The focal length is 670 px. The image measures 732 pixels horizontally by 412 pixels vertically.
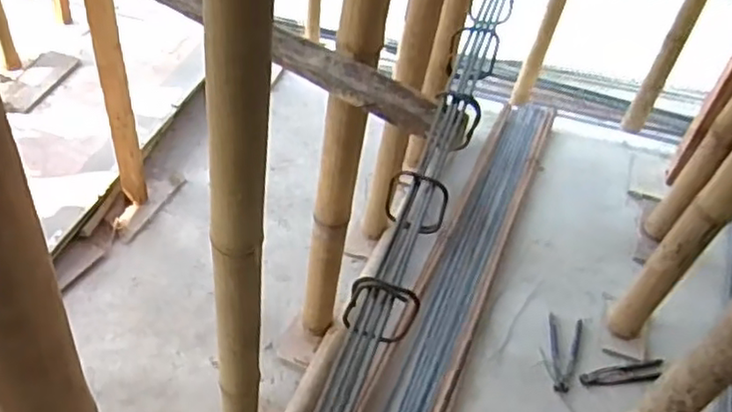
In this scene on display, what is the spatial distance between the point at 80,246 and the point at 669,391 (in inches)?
62.44

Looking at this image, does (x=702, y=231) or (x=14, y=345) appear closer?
(x=14, y=345)

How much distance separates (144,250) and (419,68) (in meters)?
0.97

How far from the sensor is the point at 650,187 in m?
2.27

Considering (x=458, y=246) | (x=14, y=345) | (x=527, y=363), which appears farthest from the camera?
(x=458, y=246)

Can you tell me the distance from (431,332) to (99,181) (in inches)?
44.69

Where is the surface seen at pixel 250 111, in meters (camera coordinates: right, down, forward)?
(-0.137, -0.110, 0.778)

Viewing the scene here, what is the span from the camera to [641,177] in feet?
7.57

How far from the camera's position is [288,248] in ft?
6.86

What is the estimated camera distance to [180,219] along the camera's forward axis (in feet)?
6.77

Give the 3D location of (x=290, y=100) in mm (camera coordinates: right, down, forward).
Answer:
(-301, -398, 2583)

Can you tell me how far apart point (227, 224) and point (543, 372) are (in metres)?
1.19

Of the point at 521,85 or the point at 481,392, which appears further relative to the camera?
the point at 521,85

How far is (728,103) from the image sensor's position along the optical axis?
1887mm

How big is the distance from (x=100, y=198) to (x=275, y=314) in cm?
71.5

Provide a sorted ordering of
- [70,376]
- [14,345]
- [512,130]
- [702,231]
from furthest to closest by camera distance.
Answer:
[512,130] → [702,231] → [70,376] → [14,345]

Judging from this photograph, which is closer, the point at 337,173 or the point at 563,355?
the point at 337,173

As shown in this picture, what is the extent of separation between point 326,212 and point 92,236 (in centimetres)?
95.1

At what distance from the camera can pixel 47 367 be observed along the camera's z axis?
0.43 m

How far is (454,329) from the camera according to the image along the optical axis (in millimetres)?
1840

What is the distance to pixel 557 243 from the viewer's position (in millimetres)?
2179

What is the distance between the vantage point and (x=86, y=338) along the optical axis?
1747mm

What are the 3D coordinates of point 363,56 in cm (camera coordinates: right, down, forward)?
(-1.3, -25.0, 117.7)
